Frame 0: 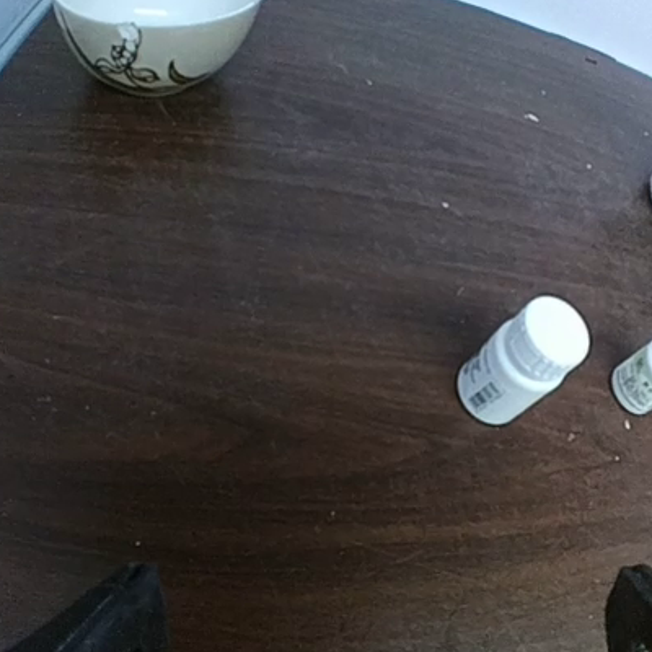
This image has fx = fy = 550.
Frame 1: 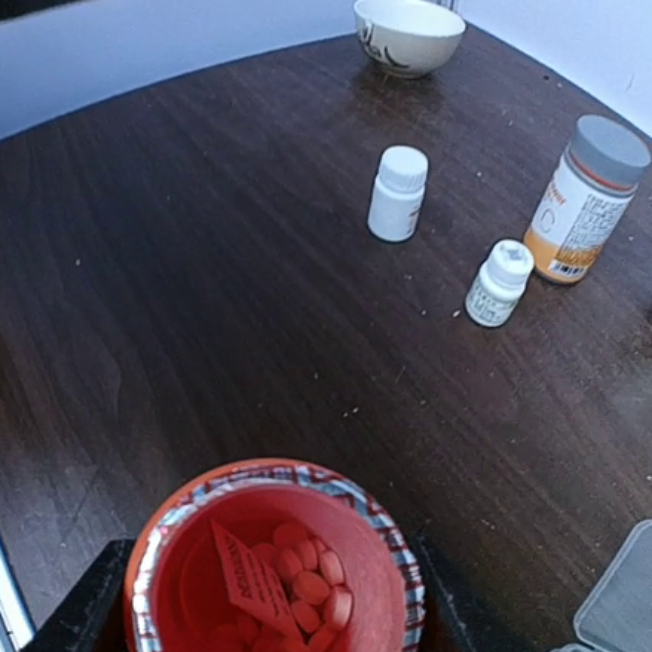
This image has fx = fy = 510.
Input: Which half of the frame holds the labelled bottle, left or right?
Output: right
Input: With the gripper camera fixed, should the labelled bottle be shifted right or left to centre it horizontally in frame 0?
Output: left
